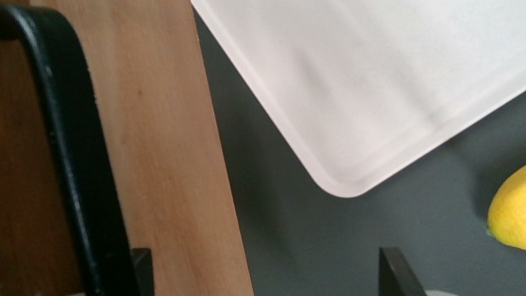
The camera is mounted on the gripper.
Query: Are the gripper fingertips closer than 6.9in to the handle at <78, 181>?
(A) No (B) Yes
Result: (B)
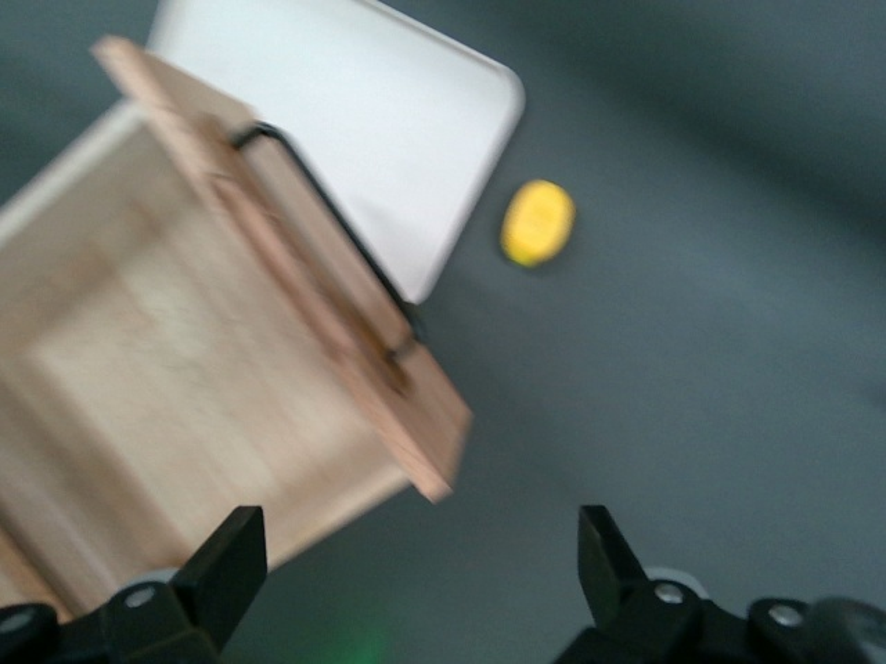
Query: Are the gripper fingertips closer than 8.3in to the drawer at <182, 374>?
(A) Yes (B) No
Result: (B)
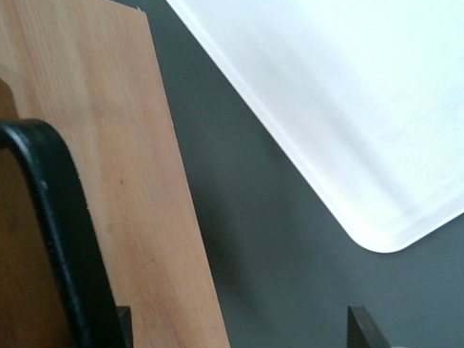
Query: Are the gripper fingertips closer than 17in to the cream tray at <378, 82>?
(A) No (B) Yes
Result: (B)
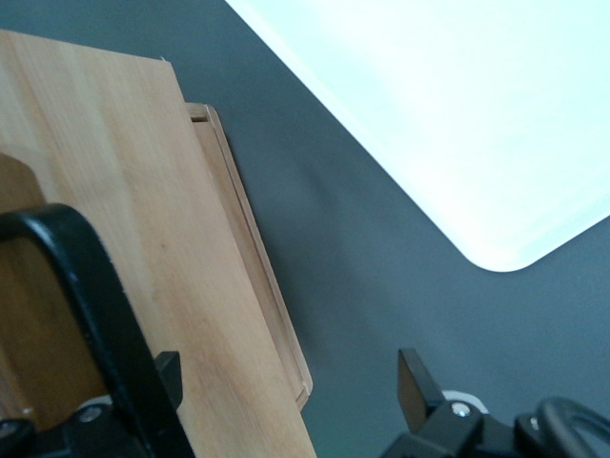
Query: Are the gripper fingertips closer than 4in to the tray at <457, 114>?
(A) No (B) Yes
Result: (A)
